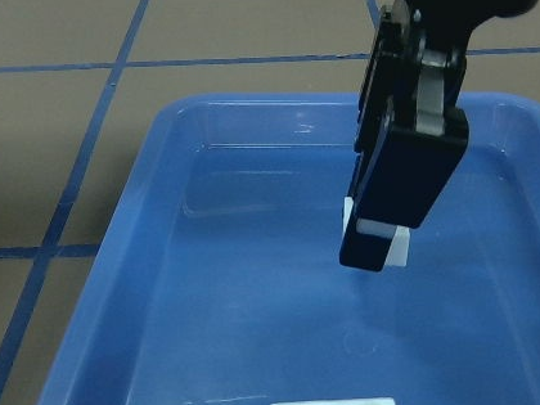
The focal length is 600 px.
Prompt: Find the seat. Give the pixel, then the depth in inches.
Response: not in the image

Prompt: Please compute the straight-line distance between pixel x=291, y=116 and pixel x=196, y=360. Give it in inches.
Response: 7.7 in

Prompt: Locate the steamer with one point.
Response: no steamer visible

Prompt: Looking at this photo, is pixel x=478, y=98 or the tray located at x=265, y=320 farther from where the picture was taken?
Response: pixel x=478, y=98

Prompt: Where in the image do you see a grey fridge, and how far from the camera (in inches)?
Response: not in frame

